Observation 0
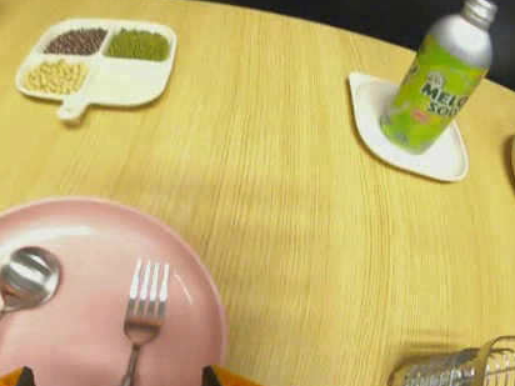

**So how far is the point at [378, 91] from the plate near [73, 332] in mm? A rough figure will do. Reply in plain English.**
From the point at [378, 91] to the plate near [73, 332] it is 423mm.

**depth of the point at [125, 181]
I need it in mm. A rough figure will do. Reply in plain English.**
The picture puts the point at [125, 181] at a depth of 326mm.

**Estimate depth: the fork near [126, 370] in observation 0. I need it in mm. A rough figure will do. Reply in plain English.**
From the lens, the fork near [126, 370] in observation 0 is about 230mm away.

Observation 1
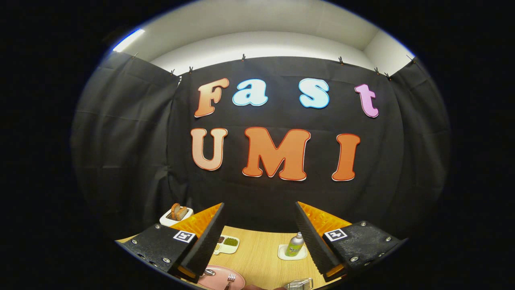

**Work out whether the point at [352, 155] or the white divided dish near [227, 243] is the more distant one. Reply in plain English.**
Between the point at [352, 155] and the white divided dish near [227, 243], the more distant from the lens is the point at [352, 155].

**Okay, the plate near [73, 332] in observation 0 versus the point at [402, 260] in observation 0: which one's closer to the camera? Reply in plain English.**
Between the plate near [73, 332] in observation 0 and the point at [402, 260] in observation 0, the one more in the foreground is the plate near [73, 332] in observation 0.

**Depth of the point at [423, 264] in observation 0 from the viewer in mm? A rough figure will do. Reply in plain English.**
The z-distance from the camera to the point at [423, 264] in observation 0 is 334mm.

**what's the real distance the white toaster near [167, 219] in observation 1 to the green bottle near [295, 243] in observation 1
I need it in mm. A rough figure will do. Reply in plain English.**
The real-world distance between the white toaster near [167, 219] in observation 1 and the green bottle near [295, 243] in observation 1 is approximately 563mm.

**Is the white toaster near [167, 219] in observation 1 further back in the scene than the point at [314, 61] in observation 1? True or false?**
False

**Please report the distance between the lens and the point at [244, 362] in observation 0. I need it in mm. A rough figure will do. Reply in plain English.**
The picture puts the point at [244, 362] in observation 0 at a depth of 260mm.

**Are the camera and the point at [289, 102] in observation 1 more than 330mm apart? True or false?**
True

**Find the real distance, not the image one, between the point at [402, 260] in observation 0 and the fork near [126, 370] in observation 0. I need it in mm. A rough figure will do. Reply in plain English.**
The point at [402, 260] in observation 0 and the fork near [126, 370] in observation 0 sit about 238mm from each other.

